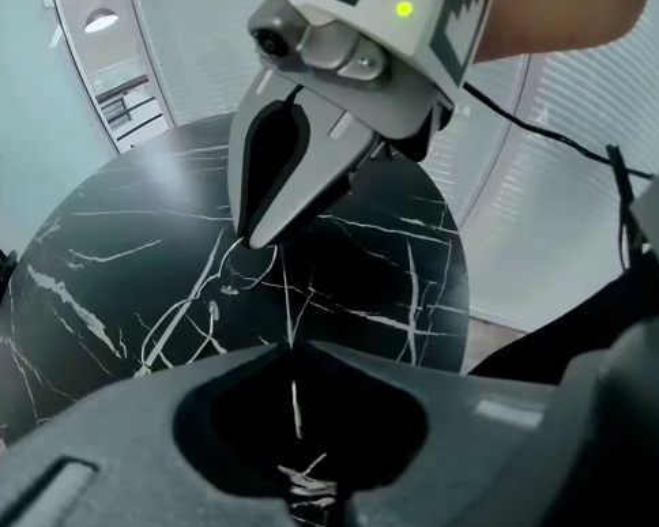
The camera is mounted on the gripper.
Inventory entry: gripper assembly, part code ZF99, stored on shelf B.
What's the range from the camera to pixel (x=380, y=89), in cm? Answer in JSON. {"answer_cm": 6.6}
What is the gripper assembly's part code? ZF99
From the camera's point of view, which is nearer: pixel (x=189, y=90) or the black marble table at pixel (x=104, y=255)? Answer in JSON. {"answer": "black marble table at pixel (x=104, y=255)"}
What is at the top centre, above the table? A grey robotic gripper
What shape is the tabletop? Round
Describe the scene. Two grey gripper jaws are seen over a dark surface with white veins, one gripper at the top and another along the bottom edge. A thin white cord or wire lies on the surface. Pale walls and ribbed panels or blinds are in the background.
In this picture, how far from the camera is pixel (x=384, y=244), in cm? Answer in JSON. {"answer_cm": 18.1}
